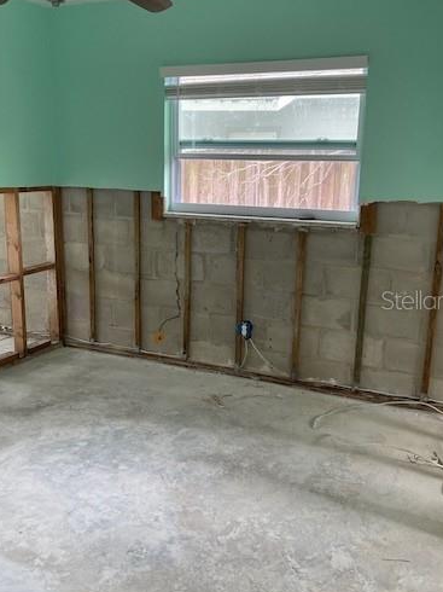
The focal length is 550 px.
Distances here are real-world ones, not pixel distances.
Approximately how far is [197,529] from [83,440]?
41.8 inches

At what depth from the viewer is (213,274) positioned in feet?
13.9

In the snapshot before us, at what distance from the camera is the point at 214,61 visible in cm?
389

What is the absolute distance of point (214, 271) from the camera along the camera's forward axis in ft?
13.9

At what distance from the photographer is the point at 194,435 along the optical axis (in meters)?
3.34

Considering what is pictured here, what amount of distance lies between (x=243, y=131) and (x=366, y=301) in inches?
58.3

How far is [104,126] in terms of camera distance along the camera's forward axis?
435 cm

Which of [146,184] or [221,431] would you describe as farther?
[146,184]

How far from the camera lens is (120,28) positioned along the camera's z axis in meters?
4.12

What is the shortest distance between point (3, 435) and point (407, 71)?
10.9 feet

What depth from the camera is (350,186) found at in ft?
12.4

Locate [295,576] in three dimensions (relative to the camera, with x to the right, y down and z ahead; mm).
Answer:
(292, 1115, 2205)

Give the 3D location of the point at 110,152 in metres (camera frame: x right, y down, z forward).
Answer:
(-0.88, -1.13, 4.36)

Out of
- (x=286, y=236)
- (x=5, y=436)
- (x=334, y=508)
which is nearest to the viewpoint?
(x=334, y=508)

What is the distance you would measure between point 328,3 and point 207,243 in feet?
5.85

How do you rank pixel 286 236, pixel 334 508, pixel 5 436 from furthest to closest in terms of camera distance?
pixel 286 236 → pixel 5 436 → pixel 334 508

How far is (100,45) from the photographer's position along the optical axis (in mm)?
4218

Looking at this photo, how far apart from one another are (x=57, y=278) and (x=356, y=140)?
2693mm

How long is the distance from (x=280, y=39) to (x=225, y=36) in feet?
1.31

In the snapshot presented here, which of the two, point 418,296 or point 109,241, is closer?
point 418,296

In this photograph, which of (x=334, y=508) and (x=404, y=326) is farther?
(x=404, y=326)

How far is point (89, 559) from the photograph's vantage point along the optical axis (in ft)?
7.38

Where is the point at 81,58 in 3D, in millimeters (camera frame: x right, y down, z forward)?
(-1094, -1850, 4310)
